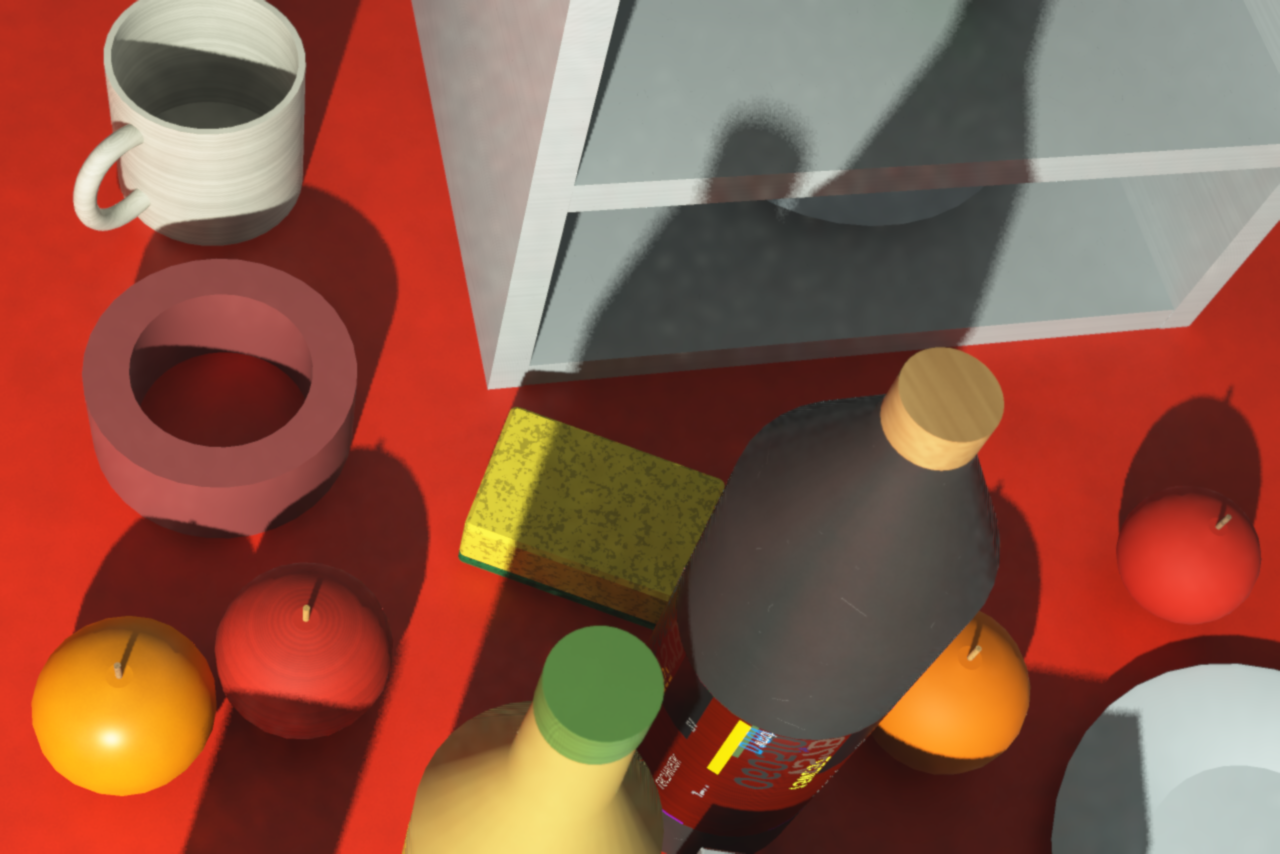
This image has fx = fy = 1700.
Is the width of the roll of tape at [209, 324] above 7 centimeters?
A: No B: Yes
B

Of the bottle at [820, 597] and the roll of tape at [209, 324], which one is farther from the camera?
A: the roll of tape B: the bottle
A

